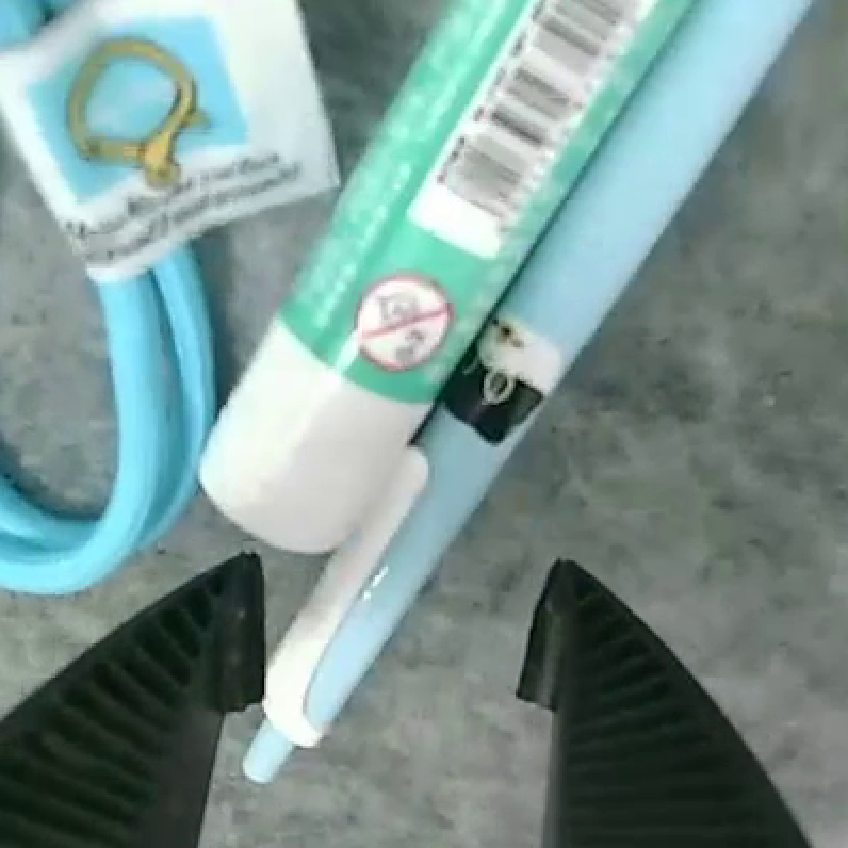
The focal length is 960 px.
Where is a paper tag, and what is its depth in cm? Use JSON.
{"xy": [165, 113], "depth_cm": 9.8}
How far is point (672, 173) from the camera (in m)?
0.10
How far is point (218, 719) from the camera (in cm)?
11.3
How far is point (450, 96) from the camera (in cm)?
9.5
